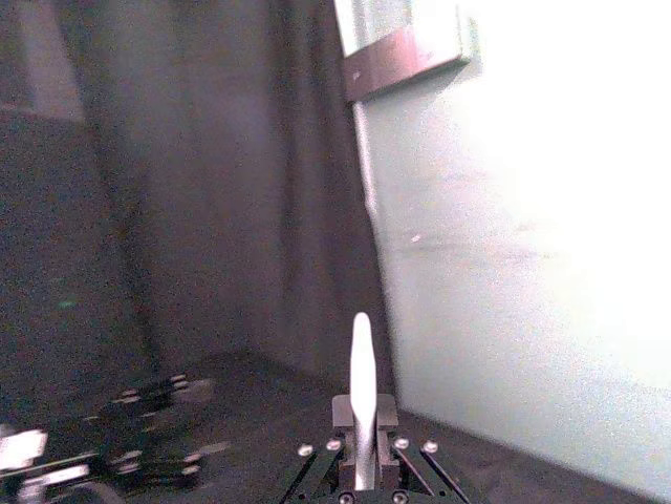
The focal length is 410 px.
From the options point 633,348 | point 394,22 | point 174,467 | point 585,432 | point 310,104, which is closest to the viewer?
point 174,467

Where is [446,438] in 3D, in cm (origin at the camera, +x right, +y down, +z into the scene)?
(12.1, 20.2, 44.7)

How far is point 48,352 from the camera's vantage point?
66.9cm

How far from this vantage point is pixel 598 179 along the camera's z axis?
581 mm

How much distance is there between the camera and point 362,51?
2.608 ft

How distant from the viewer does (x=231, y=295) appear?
2.735 ft

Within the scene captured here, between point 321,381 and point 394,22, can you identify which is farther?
point 394,22

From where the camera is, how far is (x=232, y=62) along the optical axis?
77.9cm

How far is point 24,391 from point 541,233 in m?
0.86

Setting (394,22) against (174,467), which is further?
(394,22)

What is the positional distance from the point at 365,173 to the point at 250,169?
241 millimetres

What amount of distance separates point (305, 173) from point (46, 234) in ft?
1.53

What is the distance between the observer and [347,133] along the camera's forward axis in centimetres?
85.8

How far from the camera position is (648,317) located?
56.7 centimetres

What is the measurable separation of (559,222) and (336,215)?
0.42 metres

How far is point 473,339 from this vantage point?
774 mm

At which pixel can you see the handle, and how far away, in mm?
(362, 372), 153 mm

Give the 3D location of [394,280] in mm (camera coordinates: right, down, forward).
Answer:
(129, 60, 893)
